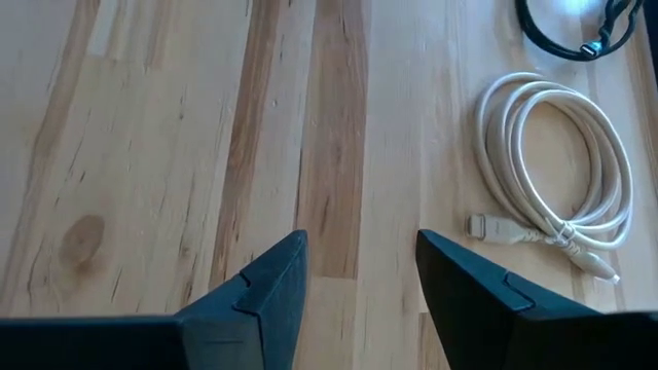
From the camera, how far is the spot at (110, 242)? Answer in a sentence.
The camera sees the spot at (110, 242) at a depth of 17.7 cm.

Compared with the spot at (213, 127), is the spot at (533, 140) farther from the camera? (Y/N)
Y

From the viewpoint of this shot, is the spot at (437, 185) under 47 cm away? (Y/N)
Y

Which is nearest the camera out of the spot at (65, 60) and the spot at (459, 71)? Answer in a sentence.
When the spot at (65, 60) and the spot at (459, 71) are compared by distance to the camera, the closer is the spot at (65, 60).

What's the range from the camera to the spot at (345, 186)? Answer in a sentence.
From the viewpoint of this photo, the spot at (345, 186) is 22.2 cm away.

how far apart the spot at (65, 60) and the spot at (213, 127)
Answer in a sentence.
The 3D distance between the spot at (65, 60) and the spot at (213, 127) comes to 9.0 cm.

